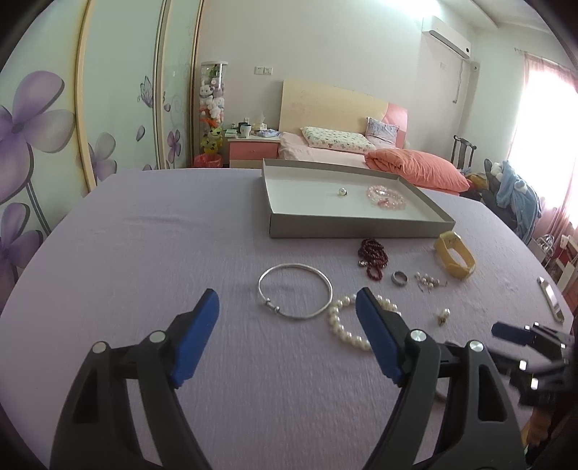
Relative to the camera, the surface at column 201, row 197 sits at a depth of 33.5 cm.
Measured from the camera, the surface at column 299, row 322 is 18.4 cm away.
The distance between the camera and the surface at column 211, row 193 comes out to 35.1 cm.
